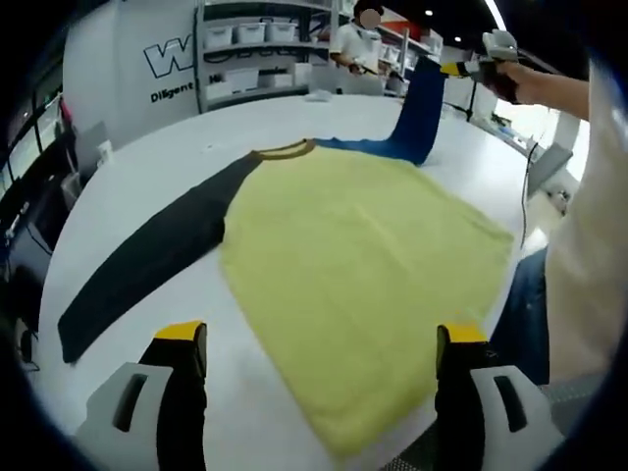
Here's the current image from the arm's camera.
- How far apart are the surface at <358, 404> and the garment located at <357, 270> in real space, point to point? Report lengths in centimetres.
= 12.2
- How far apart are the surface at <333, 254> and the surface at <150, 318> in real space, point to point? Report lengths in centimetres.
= 19.8
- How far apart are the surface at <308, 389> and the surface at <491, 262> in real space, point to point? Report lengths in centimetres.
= 26.3
